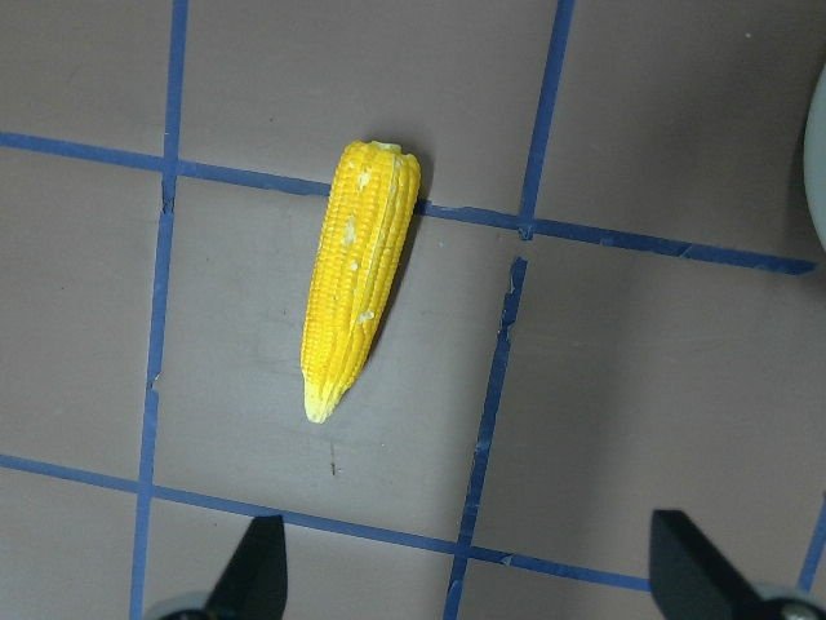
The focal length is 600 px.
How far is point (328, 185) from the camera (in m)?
0.391
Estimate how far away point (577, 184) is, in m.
0.377
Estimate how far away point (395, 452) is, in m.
0.423
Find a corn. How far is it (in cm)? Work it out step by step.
Position in the image: (355, 297)
Endpoints: (319, 422), (387, 143)
Apparent span = √((387 - 319)² + (422 - 143)²) = 287 px
True span ≈ 18.5 cm
Distance from the camera = focal length × true span / apparent span = 600 × 18.5 / 287 = 38.7 cm
